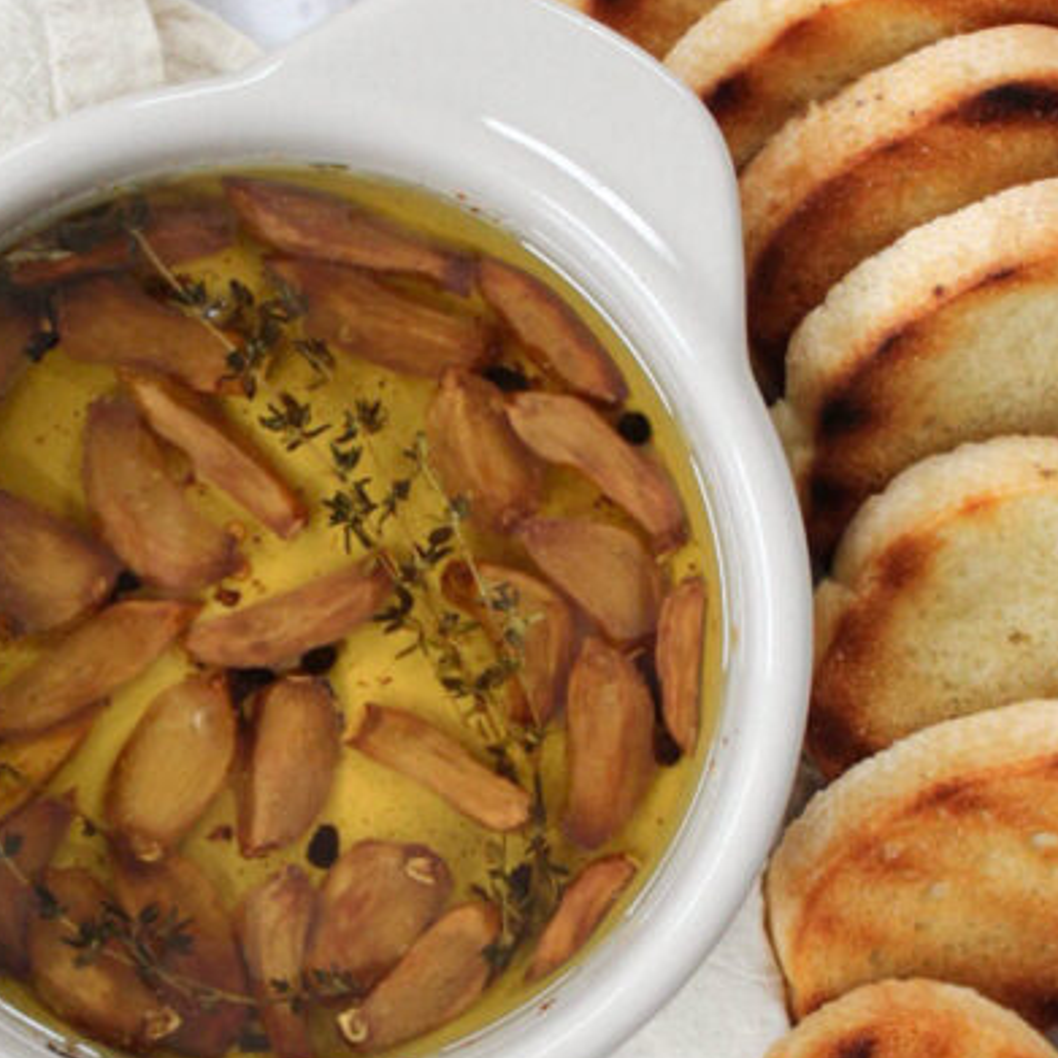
Prompt: How much length does the roasted garlic clove near [342, 234] have in centimeters?
Response: 3.4 cm

Prompt: I'd like the distance from the camera to the roasted garlic clove near [342, 234]. (Unit: centimeters)
Response: 47.4 cm

